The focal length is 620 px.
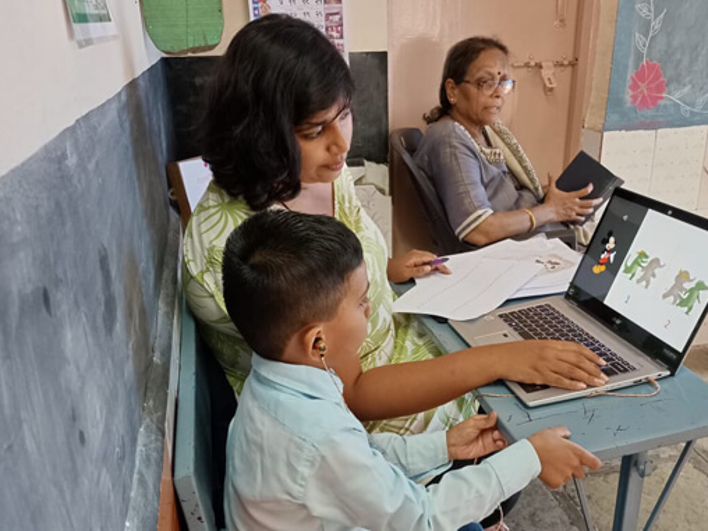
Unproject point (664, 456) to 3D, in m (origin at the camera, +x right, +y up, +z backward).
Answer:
(1.06, -0.65, -2.10)

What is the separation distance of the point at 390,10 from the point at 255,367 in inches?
82.9

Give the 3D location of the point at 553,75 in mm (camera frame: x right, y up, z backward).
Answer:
(902, 854, -2785)

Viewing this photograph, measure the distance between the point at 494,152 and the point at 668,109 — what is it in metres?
0.99

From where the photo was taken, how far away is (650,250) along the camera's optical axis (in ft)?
3.52

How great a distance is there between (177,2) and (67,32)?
3.98 ft

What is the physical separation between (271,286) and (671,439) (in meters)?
0.59

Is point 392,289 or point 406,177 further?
point 406,177

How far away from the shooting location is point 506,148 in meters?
2.24

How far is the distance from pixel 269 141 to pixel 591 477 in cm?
158

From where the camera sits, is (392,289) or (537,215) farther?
(537,215)

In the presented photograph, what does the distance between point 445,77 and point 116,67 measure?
153 cm

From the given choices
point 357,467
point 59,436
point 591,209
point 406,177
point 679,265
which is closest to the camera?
point 59,436

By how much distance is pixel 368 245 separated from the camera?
4.11 feet

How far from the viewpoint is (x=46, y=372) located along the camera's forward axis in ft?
1.30

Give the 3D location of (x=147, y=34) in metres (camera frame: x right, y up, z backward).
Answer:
(-0.55, 0.61, -1.64)

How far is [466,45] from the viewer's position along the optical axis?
218 cm

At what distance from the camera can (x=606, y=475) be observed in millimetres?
2012

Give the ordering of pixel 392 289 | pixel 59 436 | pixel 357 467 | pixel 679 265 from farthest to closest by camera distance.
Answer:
pixel 392 289 > pixel 679 265 > pixel 357 467 > pixel 59 436

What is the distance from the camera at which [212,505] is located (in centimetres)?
87

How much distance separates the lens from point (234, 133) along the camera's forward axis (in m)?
1.13

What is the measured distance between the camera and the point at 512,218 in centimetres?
200

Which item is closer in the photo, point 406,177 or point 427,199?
point 427,199
